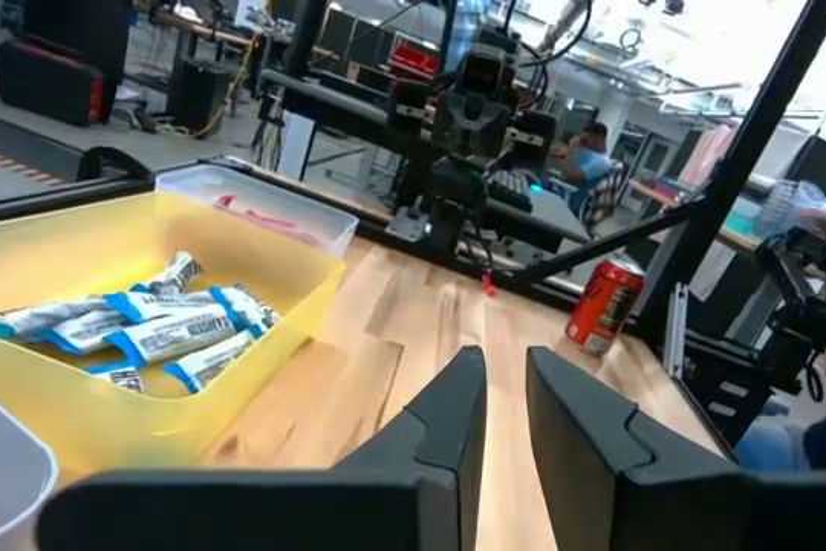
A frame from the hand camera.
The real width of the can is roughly 2.5 inches.
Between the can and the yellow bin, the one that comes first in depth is the yellow bin.
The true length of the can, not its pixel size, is 5.0 inches.
